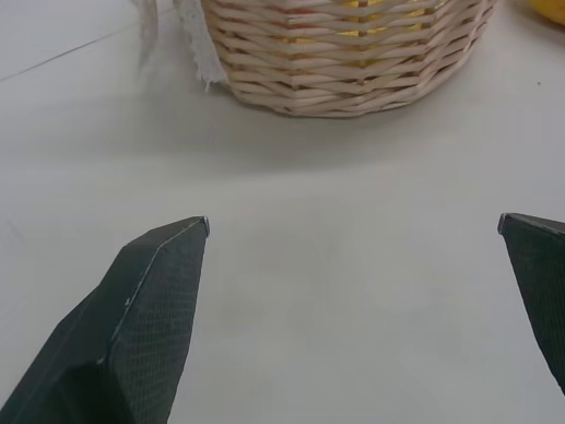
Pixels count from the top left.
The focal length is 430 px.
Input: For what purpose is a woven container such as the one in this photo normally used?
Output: It is normally used for holding, storing or carrying items.
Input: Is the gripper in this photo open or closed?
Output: The gripper is open.
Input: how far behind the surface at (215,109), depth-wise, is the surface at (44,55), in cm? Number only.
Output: 4.8
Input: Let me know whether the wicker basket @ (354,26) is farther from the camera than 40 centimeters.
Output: No
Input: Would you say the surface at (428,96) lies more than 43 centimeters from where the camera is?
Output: No
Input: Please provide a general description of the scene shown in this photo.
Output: The photo shows a pale, smooth surface with part of a woven wicker basket near the top, containing something yellow. A piece of white fabric hangs beside the basket, and part of a yellow object is visible in the upper right corner. Two dark gripper fingers extend into view from the lower left and the right.
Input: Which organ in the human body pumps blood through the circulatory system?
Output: The heart
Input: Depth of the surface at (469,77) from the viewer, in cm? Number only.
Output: 25.3
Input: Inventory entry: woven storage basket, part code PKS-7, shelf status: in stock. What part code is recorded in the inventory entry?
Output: The recorded part code is PKS-7.
